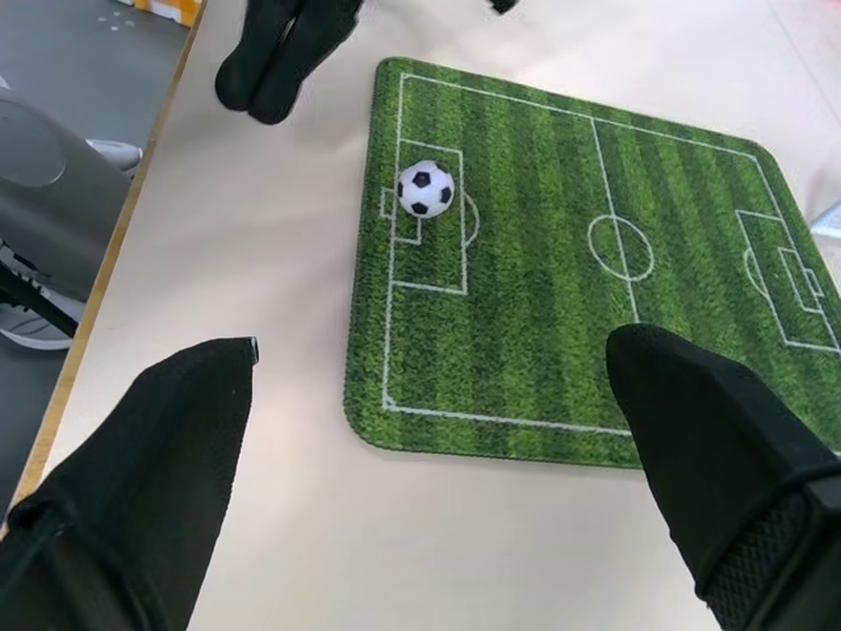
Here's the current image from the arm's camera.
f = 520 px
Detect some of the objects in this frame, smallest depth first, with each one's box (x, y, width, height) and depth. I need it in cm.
- green soccer field mat: [346, 59, 495, 408]; 19.2 cm
- small soccer ball: [397, 160, 58, 58]; 19.5 cm

